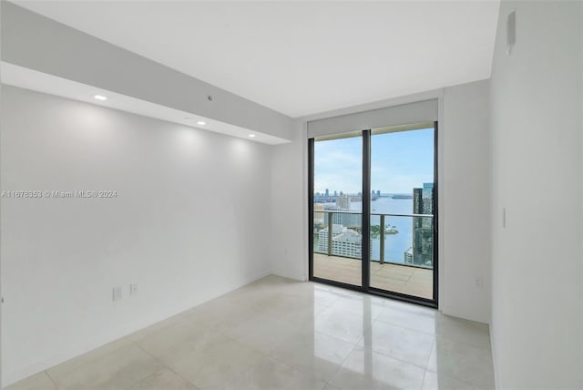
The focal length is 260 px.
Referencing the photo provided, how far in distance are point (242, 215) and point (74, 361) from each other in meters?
2.46

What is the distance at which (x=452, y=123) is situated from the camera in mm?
3066

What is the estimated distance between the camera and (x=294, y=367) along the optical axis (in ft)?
7.33

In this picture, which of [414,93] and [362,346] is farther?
[414,93]

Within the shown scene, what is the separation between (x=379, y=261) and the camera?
13.4 feet

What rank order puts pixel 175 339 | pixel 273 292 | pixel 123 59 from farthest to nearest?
pixel 273 292 > pixel 175 339 > pixel 123 59

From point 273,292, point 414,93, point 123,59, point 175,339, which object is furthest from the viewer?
point 273,292

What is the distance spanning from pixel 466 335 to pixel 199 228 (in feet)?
10.8

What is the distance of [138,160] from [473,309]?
4.09m

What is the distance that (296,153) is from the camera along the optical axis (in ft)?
14.4

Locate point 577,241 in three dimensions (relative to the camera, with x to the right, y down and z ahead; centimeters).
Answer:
(57, 9, 53)

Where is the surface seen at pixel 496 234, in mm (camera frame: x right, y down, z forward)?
(1632, 316, 2102)

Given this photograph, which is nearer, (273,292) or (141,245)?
(141,245)

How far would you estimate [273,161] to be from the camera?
469cm

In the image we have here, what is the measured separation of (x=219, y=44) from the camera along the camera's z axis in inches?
85.7

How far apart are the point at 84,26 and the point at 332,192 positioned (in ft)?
11.2

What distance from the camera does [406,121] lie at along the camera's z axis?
3.41 m

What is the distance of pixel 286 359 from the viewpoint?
92.2 inches

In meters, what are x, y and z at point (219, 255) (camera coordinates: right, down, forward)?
(-1.05, 0.88, 3.81)

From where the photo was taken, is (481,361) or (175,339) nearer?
(481,361)

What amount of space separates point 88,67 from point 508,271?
3121 mm

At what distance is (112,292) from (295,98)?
9.98 ft

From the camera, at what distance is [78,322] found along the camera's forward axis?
2447mm
